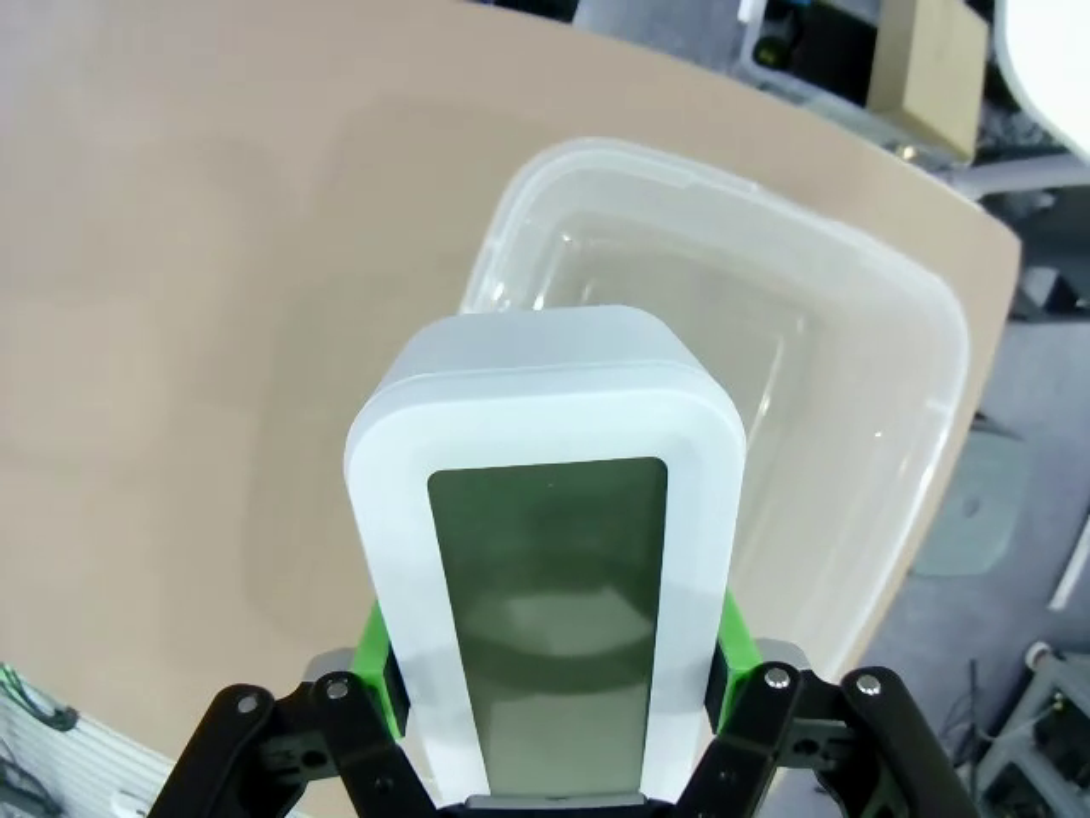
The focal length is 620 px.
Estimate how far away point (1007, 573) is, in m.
1.374
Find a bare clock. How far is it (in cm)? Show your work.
Position in the image: (556, 564)
Endpoints: (366, 557), (729, 551)
Span in the image = sqrt((729 - 366)**2 + (557 - 551)**2) = 363 px
Real span ~ 6.1 cm
Distance from the camera = focal length * real span / span in the image = 620 * 6.1 / 363 = 10.4 cm
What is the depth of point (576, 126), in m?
0.297
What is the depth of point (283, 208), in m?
0.308
